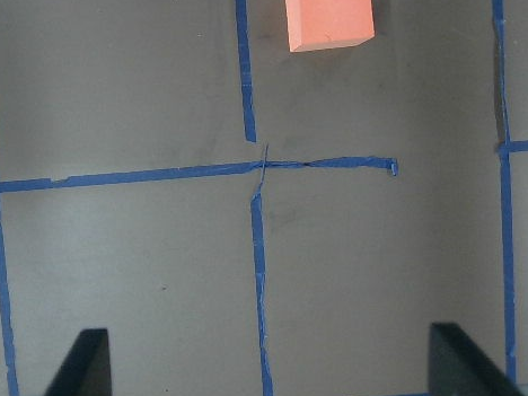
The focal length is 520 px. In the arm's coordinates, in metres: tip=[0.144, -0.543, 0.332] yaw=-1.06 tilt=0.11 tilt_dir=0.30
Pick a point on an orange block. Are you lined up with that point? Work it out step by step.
Orange block: pixel (330, 7)
Spot straight below the gripper: (236, 210)
Error right in the picture ~ 0.079 m
Error up in the picture ~ 0.171 m
Picture right, in the arm's axes = (cos(yaw), sin(yaw)) = (cos(-1.06), sin(-1.06)) = (0.489, -0.872)
Picture up, in the arm's axes = (-sin(yaw), cos(yaw)) = (0.872, 0.489)
Move = error right * picture right + error up * picture up = 0.079 * (0.489, -0.872) + 0.171 * (0.872, 0.489) = (0.188, 0.015) m
New position = tip + move = (0.144, -0.543) + (0.188, 0.015) = (0.332, -0.528) m
Length of the move = sqrt(0.188**2 + 0.015**2) = 0.189 m
Lined up (within 0.02 m)? 0.189 >= 0.02, so no
